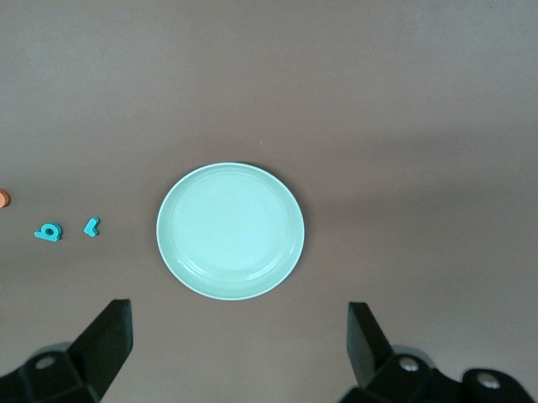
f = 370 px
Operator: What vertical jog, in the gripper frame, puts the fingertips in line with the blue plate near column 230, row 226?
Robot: Down 5.1 centimeters.
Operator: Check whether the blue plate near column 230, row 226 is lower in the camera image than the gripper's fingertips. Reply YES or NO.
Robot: NO.
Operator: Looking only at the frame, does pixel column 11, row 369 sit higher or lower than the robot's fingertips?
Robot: Lower.
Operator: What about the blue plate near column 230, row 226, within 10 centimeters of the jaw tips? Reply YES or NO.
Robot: NO.
